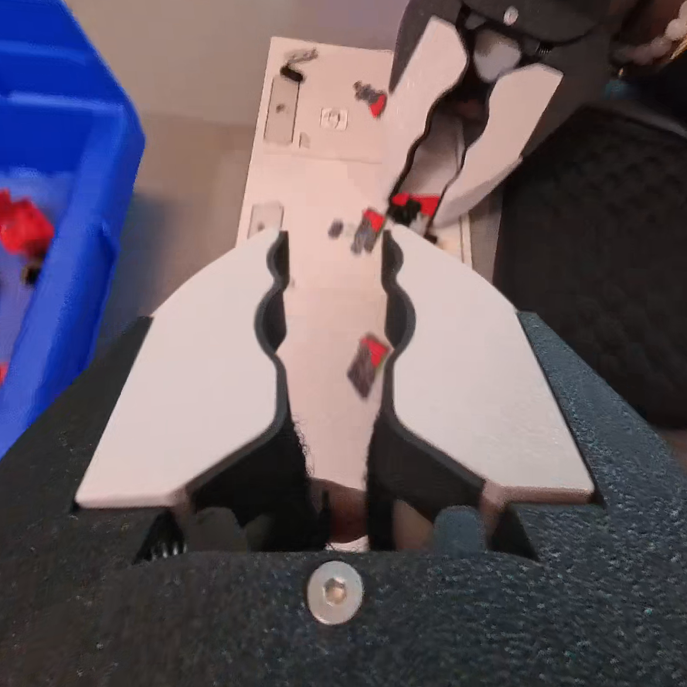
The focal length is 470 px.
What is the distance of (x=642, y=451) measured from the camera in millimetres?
72

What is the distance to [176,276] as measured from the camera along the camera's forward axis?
23.3 cm

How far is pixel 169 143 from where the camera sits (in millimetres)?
252

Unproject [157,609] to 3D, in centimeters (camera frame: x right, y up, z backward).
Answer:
(-1.9, -2.6, -5.4)

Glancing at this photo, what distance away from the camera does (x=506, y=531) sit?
0.225 feet

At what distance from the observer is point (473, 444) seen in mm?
73

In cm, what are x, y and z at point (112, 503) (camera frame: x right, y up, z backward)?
(-3.1, -2.0, -6.7)

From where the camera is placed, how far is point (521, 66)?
0.733 ft

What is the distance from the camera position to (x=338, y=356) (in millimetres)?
227

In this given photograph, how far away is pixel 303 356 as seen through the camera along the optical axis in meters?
0.23

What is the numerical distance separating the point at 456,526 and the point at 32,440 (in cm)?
6.2

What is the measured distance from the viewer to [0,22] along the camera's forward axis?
15.9cm

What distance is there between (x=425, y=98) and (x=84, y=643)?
237mm

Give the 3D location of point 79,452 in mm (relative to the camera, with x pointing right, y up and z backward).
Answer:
(-38, -15, -72)
